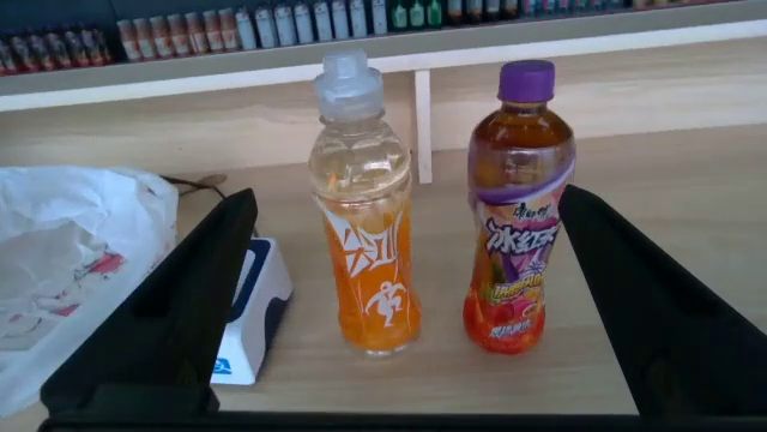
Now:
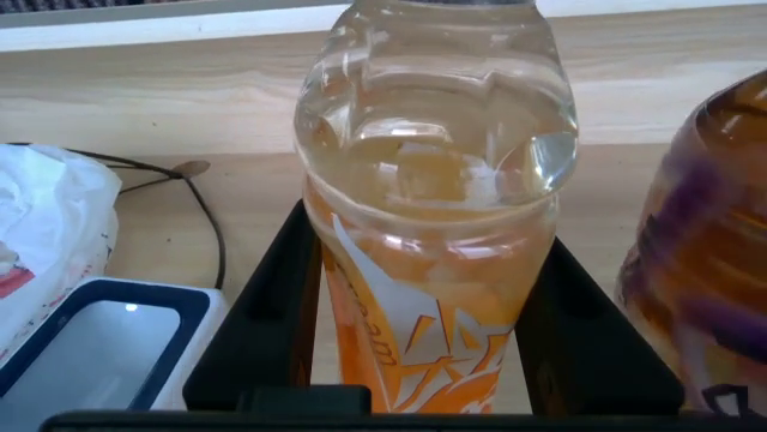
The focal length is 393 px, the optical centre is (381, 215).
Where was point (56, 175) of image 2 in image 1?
[131, 187]
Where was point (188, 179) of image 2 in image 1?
[215, 187]
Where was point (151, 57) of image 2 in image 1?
[180, 98]
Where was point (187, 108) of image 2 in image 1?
[207, 134]
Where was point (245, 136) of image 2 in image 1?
[252, 153]
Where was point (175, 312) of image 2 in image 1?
[252, 252]
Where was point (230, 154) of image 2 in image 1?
[240, 167]
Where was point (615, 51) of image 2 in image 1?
hidden
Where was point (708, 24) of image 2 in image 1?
[565, 63]
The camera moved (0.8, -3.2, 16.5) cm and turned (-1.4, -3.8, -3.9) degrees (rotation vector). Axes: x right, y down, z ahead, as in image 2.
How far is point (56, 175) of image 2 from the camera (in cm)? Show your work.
Match in image 1: (131, 187)
Lens distortion: small
Corrected for the turn = (131, 187) rotated by (1.4, 3.8, 3.9) degrees = (168, 163)
Disparity in x = 168 - 56 = 112 px
Pixels from centre = 168 - 381 = -213 px
Depth = (focal length * move right - pixels from centre * move ahead) / disparity = (393 * 0.8 - (-213) * 16.5) / 112 = (314.4 - (-3514.5)) / 112 = 3828.9 / 112 = 34.2 cm
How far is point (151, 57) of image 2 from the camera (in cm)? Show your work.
Match in image 1: (180, 98)
Lens distortion: small
Corrected for the turn = (180, 98) rotated by (1.4, 3.8, 3.9) degrees = (219, 79)
Disparity in x = 219 - 151 = 68 px
Pixels from centre = 219 - 381 = -162 px
Depth = (focal length * move right - pixels from centre * move ahead) / disparity = (393 * 0.8 - (-162) * 16.5) / 68 = (314.4 - (-2673)) / 68 = 2987.4 / 68 = 43.9 cm
